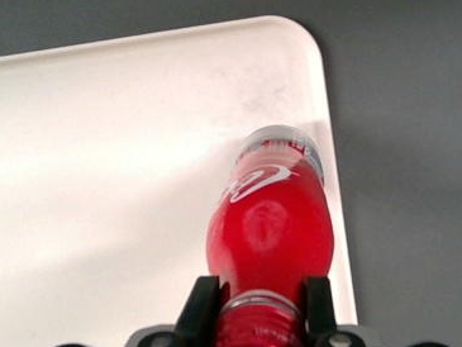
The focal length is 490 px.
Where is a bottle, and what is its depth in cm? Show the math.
Location: (271, 237)
Opposite edges: (217, 275), (323, 275)
Size in pixels = 323 - 217 = 106 px
True size ≈ 3.3 cm
Depth = focal length · true size / size in pixels = 490 · 3.3 / 106 = 15.3 cm
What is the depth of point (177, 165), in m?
0.342
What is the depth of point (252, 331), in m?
0.115
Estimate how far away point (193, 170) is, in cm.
34.2
